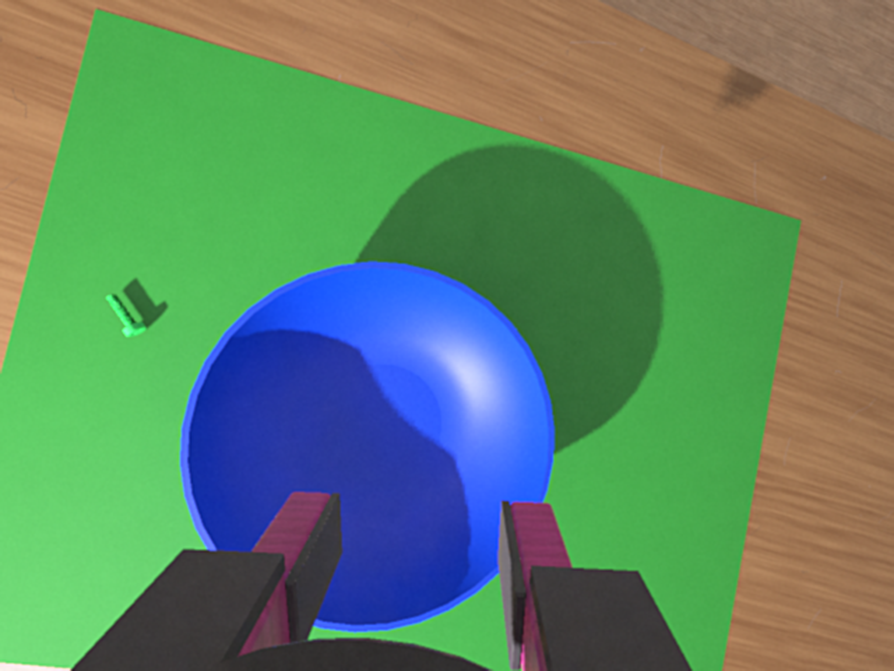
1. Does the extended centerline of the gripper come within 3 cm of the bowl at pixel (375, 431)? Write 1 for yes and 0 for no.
0
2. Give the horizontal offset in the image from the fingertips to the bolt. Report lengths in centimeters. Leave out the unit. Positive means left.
16.9
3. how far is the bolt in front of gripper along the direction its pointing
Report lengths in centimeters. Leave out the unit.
10.5
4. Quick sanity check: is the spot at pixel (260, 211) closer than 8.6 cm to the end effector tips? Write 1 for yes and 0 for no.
0
